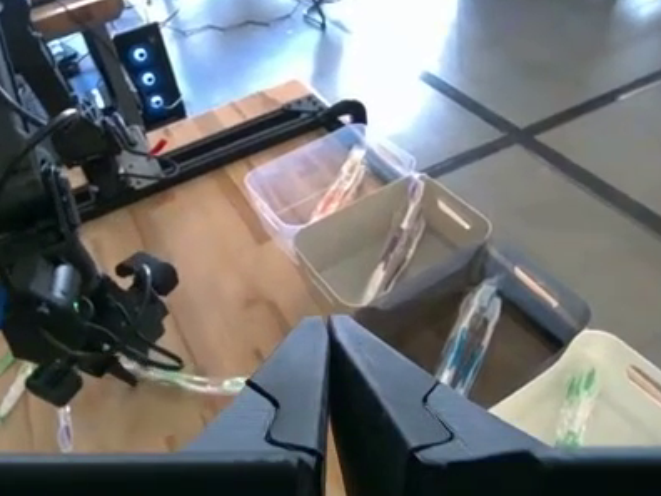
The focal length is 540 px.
Going by depth from the camera, is the spot at (x=568, y=466) the nearer one relative to the spot at (x=616, y=40)?

Yes

Which lies at the greater depth: the spot at (x=351, y=52) or the spot at (x=464, y=121)?

The spot at (x=351, y=52)

how far is the spot at (x=464, y=121) from the spot at (x=316, y=132) in real life
Roughly is fine.

Approx. 1.6 m

Can you tell how far the spot at (x=610, y=191) is from the camera? Roughly is fine.

Approx. 2.0 m

Relative to the camera, is the spot at (x=636, y=106) nearer than the spot at (x=316, y=132)?

No

How far is it from the spot at (x=610, y=191) over to the spot at (x=616, y=40)? Roughly is fine.

Approx. 1.2 m

